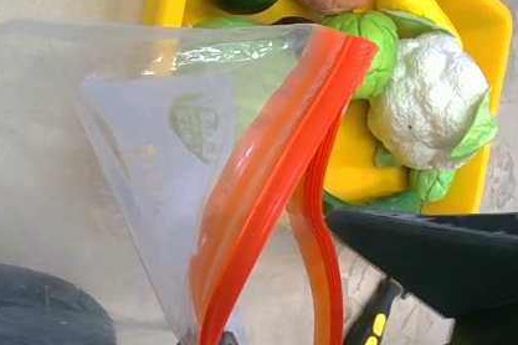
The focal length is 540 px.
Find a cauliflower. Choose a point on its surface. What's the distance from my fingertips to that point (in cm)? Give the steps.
Where the fingertips would meet: pixel (212, 336), depth ≈ 14.8 cm
Cauliflower: pixel (424, 112), depth ≈ 42.3 cm
Ahead = object depth − fingertip depth = 42.3 − 14.8 = 27.5 cm
Right of the fingertips ≈ 15.4 cm
Down from the fingertips ≈ -13.2 cm
Total distance = √(ahead² + right² + down²) = √(27.5² + 15.4² + (-13.2)²) = 34.2 cm
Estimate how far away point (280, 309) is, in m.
0.464
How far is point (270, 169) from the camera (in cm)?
12.7
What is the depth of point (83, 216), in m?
0.336
